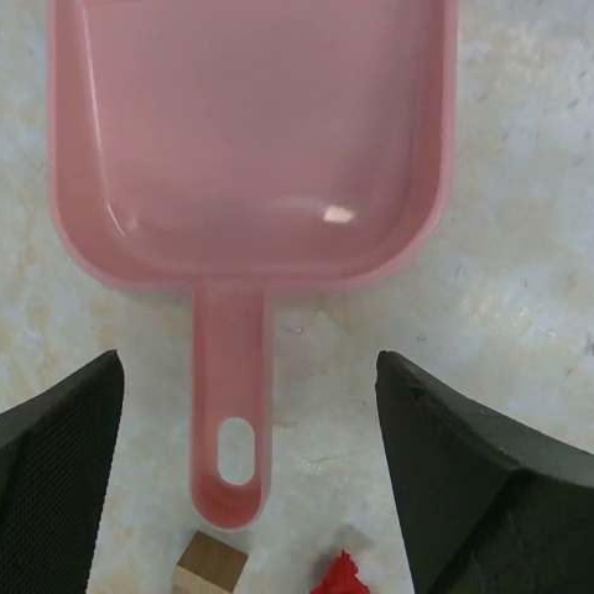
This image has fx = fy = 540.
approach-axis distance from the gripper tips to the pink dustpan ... 9.5 cm
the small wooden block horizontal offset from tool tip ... 1.5 cm to the left
